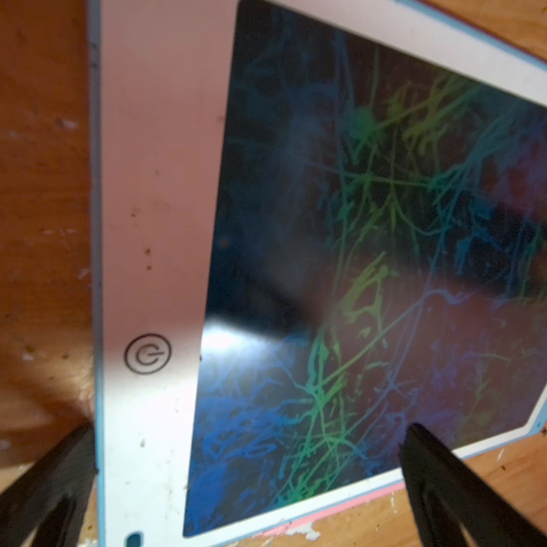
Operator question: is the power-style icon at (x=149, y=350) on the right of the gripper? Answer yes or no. no
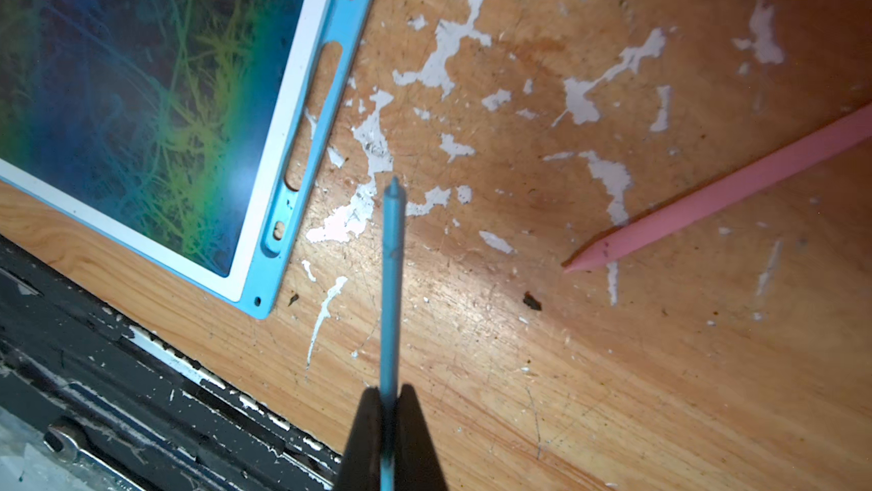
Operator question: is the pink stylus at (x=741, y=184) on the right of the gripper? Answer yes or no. yes
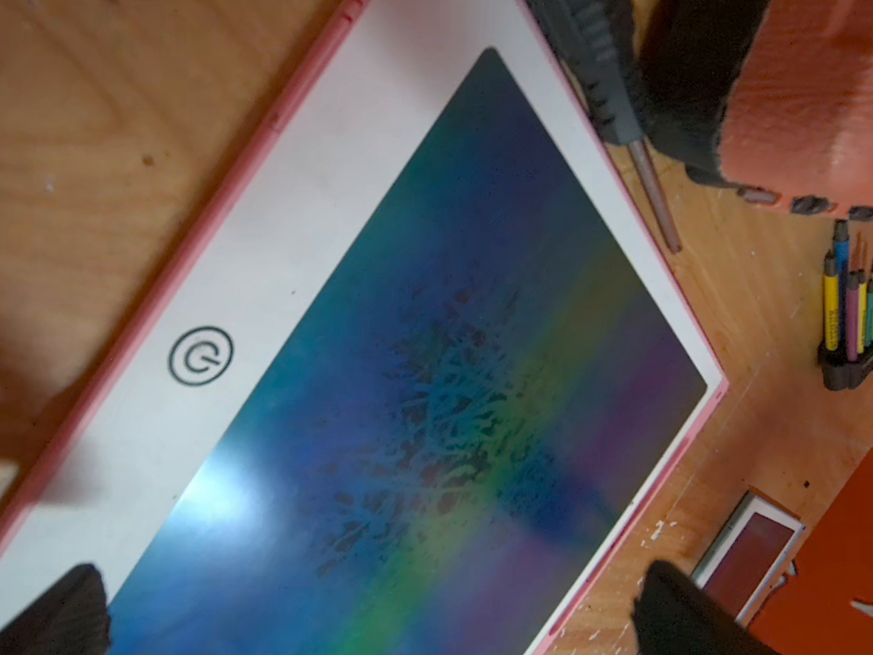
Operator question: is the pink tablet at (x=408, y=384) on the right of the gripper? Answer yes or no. yes
